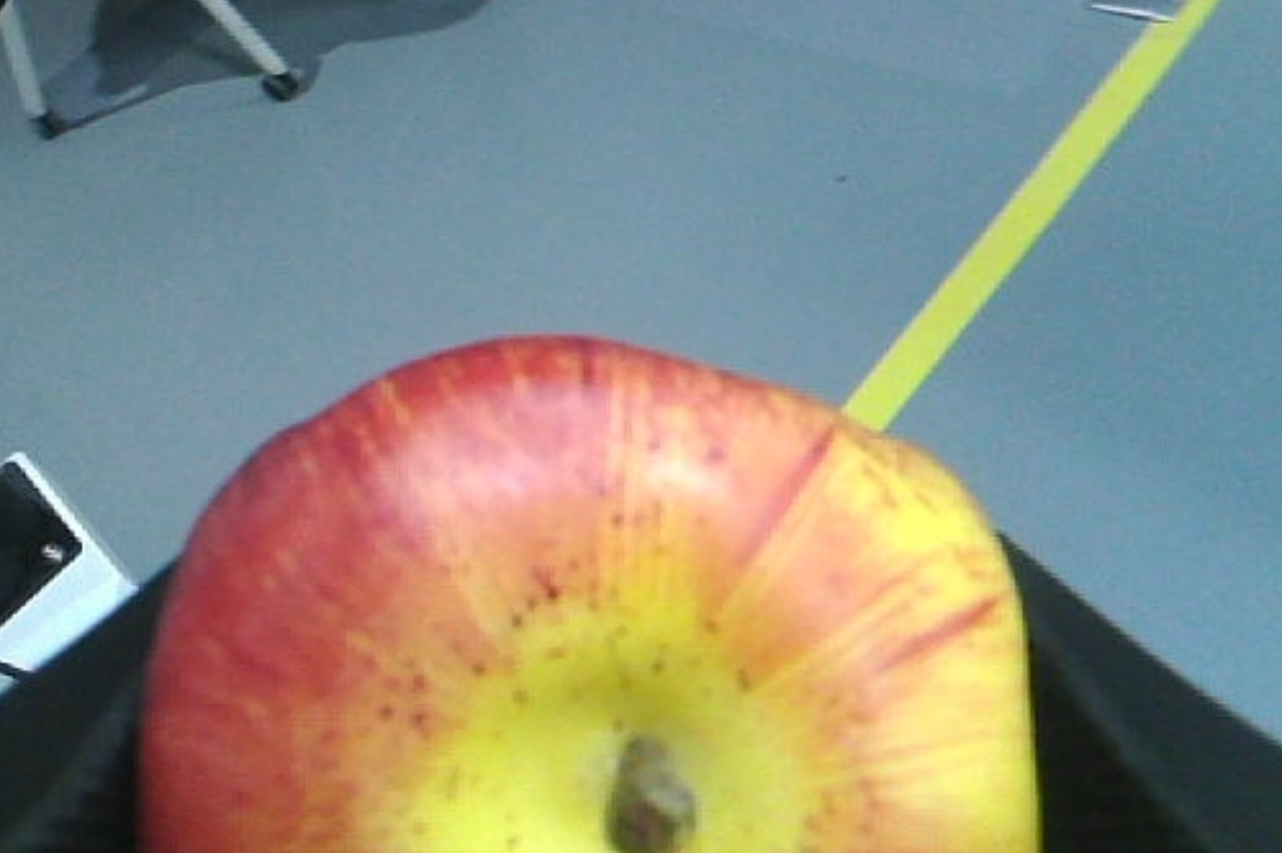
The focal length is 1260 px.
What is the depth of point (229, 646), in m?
0.09
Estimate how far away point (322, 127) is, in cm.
214.4
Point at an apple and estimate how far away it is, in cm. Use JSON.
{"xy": [576, 646], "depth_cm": 8.8}
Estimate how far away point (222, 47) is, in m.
2.43
